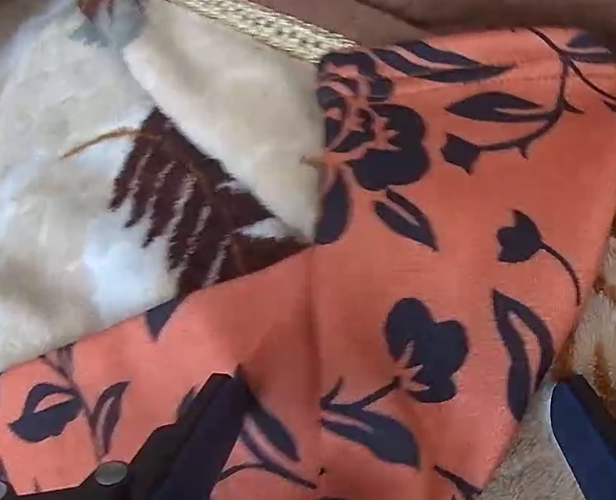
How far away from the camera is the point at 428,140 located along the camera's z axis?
5.16 inches

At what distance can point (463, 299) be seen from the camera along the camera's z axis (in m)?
0.11

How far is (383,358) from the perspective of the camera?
107 millimetres

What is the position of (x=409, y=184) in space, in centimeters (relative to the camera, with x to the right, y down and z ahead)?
(2.8, -1.8, 12.5)

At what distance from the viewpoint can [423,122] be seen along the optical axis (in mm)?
135

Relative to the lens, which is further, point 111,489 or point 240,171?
point 240,171

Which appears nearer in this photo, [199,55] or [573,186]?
[573,186]

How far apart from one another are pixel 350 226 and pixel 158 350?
7.7 centimetres

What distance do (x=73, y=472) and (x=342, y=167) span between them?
14.0cm

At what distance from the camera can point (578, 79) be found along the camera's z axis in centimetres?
13.0

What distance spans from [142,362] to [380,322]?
0.08 m

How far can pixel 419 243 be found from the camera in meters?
0.12

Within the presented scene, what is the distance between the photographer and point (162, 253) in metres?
0.16

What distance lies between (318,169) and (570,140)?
0.08 metres

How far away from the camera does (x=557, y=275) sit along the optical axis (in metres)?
0.11

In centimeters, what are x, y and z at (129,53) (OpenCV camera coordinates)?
(-8.1, -8.4, 17.9)

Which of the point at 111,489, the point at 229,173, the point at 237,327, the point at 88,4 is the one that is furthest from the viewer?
the point at 88,4

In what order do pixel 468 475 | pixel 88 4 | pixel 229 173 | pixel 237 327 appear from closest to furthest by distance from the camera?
pixel 468 475, pixel 237 327, pixel 229 173, pixel 88 4

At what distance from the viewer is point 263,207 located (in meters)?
0.16

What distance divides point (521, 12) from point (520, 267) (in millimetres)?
117

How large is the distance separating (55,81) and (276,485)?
218 mm

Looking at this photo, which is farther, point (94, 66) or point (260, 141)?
point (94, 66)

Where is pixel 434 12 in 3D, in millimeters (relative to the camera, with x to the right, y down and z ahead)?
(48, -98, 165)
